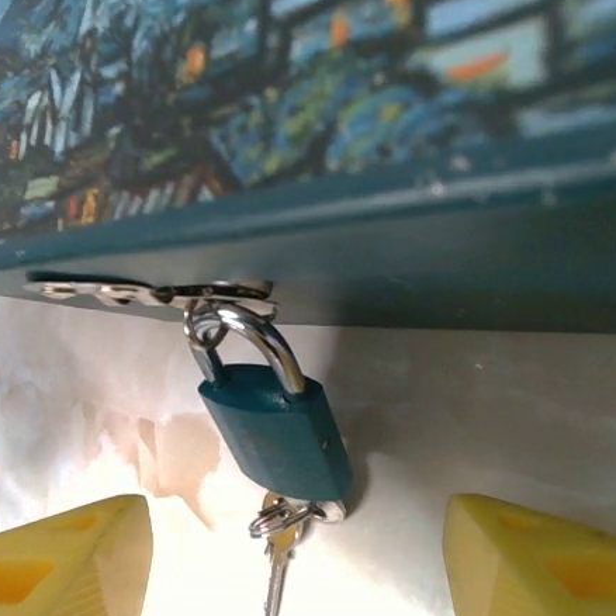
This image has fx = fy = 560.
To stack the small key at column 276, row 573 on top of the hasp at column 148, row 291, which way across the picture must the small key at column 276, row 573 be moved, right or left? Left.
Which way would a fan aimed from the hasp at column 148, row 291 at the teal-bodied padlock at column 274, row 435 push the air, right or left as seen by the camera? Right.
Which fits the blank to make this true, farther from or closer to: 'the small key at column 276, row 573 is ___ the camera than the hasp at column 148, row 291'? Farther from.
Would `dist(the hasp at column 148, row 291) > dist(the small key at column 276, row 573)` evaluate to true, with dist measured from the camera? No.
